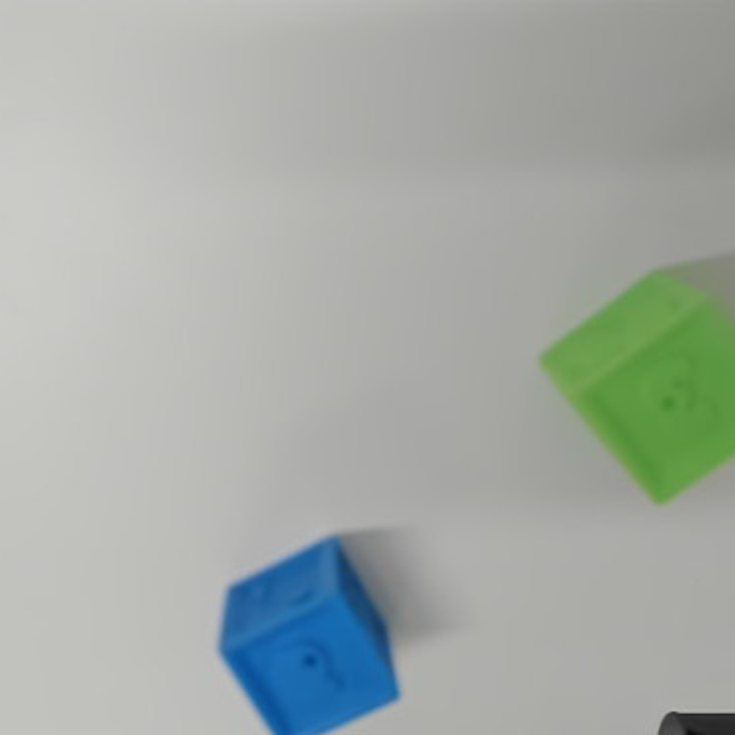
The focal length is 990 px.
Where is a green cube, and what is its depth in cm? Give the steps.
Pixel: (665, 384)
Edge pixels: (610, 303), (727, 460)
Span in the image = sqrt((727 - 610)^2 + (460 - 303)^2) = 196 px
Real span: about 7.2 cm
Distance = focal length * real span / span in the image = 990 * 7.2 / 196 = 36.4 cm
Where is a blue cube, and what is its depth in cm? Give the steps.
Pixel: (307, 642)
Edge pixels: (268, 567), (346, 722)
Span in the image = sqrt((346 - 268)^2 + (722 - 567)^2) = 174 px
Real span: about 7.3 cm
Distance = focal length * real span / span in the image = 990 * 7.3 / 174 = 41.5 cm
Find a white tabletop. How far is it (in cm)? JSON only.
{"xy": [34, 294], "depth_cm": 38.7}
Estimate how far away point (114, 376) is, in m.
0.398
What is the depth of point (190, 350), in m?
0.393
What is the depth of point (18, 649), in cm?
44.1
